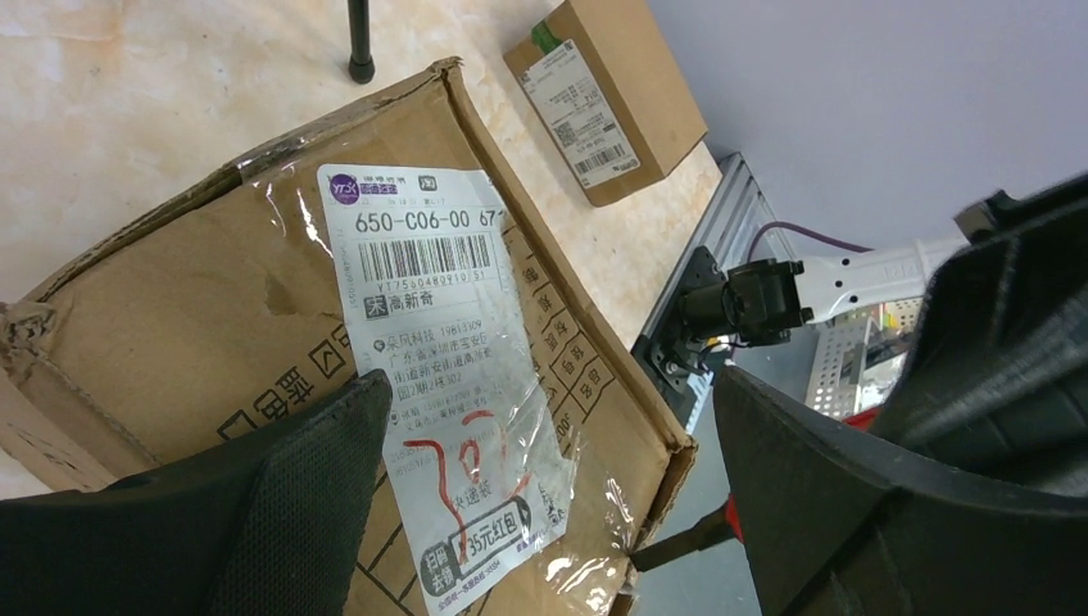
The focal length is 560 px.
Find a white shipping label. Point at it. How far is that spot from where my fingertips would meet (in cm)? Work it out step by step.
Where the fingertips would meet: at (553, 380), depth ≈ 14.9 cm
White shipping label: at (481, 474), depth ≈ 16.6 cm
Ahead = object depth - fingertip depth = 16.6 - 14.9 = 1.7 cm
Right of the fingertips ≈ -2.1 cm
Down from the fingertips ≈ 3.1 cm
Straight-line distance = √(ahead² + right² + down²) = √(1.7² + (-2.1)² + 3.1²) = 4.1 cm
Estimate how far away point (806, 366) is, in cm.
88.4
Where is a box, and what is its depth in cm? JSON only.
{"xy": [590, 63], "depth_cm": 49.0}
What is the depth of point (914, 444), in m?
0.138
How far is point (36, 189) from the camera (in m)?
0.289
